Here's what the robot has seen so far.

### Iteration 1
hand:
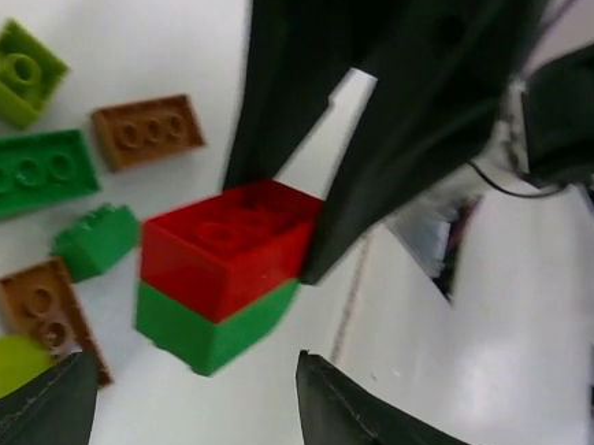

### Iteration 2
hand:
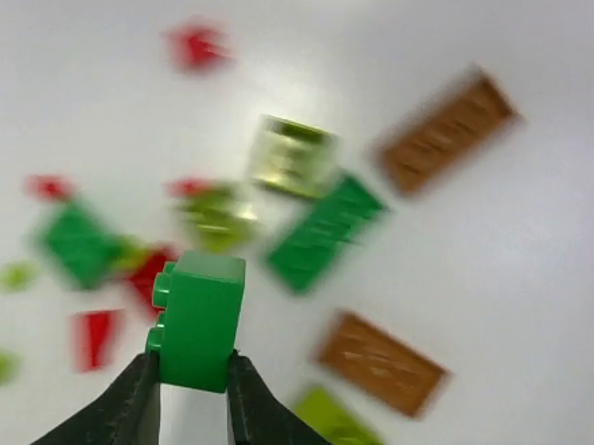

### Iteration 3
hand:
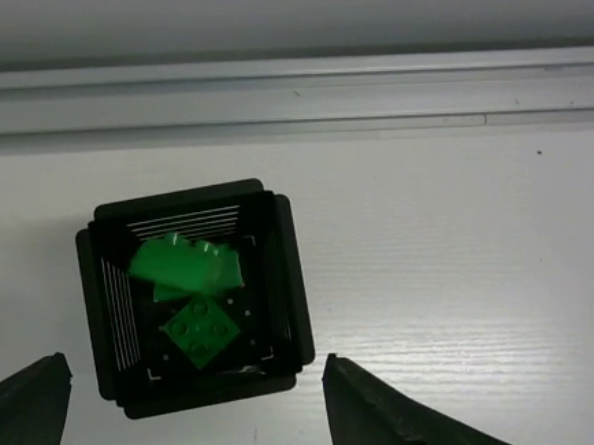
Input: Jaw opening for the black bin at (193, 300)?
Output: around 8.6 centimetres
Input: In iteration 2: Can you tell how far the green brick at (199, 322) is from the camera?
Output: around 14.3 centimetres
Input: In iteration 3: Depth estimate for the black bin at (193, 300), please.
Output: around 29.6 centimetres
